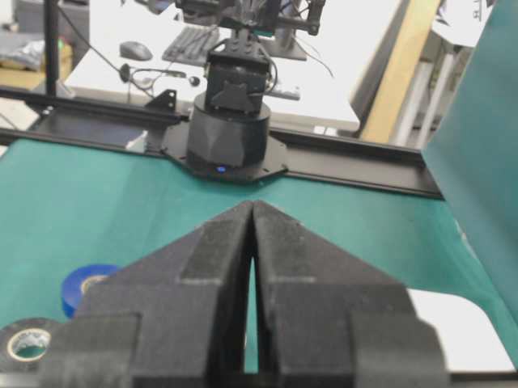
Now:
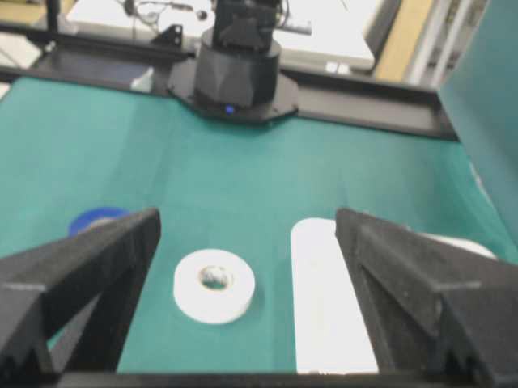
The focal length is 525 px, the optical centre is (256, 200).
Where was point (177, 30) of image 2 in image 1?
[171, 95]
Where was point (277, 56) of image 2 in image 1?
[266, 119]
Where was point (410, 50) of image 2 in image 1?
[395, 114]
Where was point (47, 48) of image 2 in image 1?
[44, 112]
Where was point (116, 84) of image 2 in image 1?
[111, 145]
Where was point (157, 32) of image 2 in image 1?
[151, 97]
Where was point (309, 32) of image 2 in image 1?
[297, 97]
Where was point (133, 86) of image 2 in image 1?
[128, 147]
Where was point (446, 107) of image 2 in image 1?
[430, 167]
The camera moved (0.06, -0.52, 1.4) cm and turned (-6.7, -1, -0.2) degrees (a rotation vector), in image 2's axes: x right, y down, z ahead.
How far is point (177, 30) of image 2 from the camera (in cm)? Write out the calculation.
In image 1: (171, 95)
Lens distortion: small
With the camera's turn undone = (171, 95) rotated by (6.7, 1, 0.2) degrees = (178, 29)
Parallax in x = 178 - 177 = 1 px, too small to triangulate
Depth: about 99.2 cm
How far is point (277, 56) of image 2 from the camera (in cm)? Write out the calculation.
In image 1: (266, 119)
Lens distortion: small
With the camera's turn undone = (266, 119) rotated by (6.7, 1, 0.2) degrees = (276, 55)
Parallax in x = 276 - 277 = -1 px, too small to triangulate
Depth: about 77.3 cm
